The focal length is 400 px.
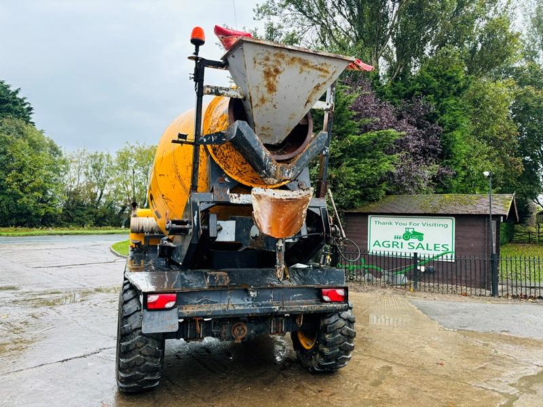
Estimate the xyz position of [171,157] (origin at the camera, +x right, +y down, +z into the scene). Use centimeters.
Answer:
(-115, -53, 459)

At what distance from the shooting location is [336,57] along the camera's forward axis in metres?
3.54

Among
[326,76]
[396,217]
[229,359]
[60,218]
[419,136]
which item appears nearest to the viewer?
[326,76]

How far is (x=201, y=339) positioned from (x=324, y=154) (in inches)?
87.5

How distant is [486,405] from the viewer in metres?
3.77

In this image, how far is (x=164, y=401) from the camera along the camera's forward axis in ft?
12.0

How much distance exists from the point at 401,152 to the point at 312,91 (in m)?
11.5

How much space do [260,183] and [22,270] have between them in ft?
37.2

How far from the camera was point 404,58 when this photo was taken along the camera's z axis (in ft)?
67.7

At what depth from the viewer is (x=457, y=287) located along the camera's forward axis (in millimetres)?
10703

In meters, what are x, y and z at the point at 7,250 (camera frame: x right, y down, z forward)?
(-11.97, 2.14, 18.17)

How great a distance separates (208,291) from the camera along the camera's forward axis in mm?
3715

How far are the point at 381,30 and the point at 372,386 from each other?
19709 mm

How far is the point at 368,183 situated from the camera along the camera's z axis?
1229cm

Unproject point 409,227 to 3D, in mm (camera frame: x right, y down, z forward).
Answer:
(3993, 697, 11570)

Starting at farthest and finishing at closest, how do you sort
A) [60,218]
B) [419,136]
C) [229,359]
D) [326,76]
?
[60,218] → [419,136] → [229,359] → [326,76]

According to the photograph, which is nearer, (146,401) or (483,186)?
(146,401)

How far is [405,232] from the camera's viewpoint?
11.6m

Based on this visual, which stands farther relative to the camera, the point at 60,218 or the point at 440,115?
the point at 60,218

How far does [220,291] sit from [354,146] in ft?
30.5

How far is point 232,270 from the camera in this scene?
157 inches

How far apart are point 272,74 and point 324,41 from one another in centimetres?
1971
